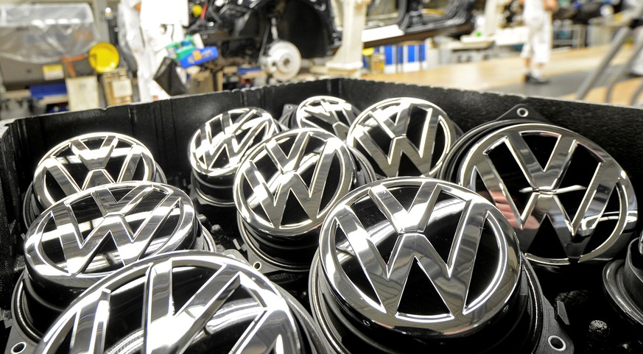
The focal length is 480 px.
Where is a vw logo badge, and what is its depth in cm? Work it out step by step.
Pixel: (420, 257)
Endpoints: (320, 239), (518, 276)
Size in the image = √((518 - 320)² + (276 - 239)²) = 201 px
Physical size ≈ 11.3 cm
Distance = focal length · physical size / size in the image = 480 · 11.3 / 201 = 27.0 cm
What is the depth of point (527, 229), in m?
0.311
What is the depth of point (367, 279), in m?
0.264
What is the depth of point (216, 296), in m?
0.246
